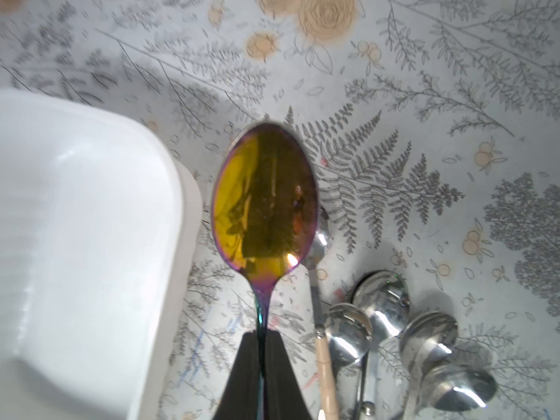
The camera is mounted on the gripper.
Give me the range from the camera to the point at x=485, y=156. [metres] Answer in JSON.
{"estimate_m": 0.18}

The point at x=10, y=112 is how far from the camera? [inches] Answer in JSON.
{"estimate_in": 5}

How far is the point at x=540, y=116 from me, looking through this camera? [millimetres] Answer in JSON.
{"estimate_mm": 179}

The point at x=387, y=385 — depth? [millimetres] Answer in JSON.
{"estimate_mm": 185}

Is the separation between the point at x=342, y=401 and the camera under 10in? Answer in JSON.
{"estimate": true}

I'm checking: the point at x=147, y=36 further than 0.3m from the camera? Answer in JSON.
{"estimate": false}

